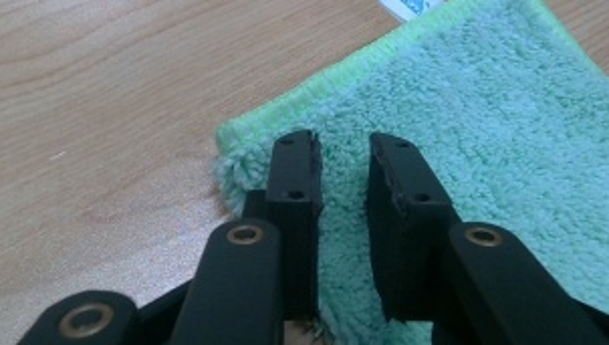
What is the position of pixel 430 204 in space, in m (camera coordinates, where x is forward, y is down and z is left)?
(0.076, 0.006, -0.022)

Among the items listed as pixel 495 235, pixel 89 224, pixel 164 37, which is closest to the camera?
pixel 495 235

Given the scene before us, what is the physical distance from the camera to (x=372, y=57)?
0.13 meters

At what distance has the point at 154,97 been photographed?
0.12 meters

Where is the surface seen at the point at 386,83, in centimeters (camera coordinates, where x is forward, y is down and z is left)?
(11.9, -2.4, -2.2)

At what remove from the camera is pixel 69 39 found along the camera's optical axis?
122mm

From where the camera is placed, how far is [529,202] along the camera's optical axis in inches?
4.15

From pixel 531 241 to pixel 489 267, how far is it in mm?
46

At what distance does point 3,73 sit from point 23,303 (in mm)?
61

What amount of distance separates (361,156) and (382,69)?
1.21 inches

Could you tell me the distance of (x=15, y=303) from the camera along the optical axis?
0.09 m

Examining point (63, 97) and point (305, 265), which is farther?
point (63, 97)

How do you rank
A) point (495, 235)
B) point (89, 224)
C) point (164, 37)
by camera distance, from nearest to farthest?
1. point (495, 235)
2. point (89, 224)
3. point (164, 37)

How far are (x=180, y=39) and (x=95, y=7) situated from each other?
0.03 metres

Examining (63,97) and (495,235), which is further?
(63,97)

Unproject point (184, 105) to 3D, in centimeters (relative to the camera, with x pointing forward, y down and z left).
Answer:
(11.9, -1.8, 3.2)

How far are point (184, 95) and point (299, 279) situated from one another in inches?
2.60

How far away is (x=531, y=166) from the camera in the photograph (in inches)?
4.37

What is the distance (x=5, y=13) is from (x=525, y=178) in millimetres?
146

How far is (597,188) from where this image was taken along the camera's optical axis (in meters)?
0.11

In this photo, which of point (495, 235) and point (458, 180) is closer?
point (495, 235)

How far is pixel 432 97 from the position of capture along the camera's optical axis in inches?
4.70

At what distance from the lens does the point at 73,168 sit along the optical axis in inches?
4.21
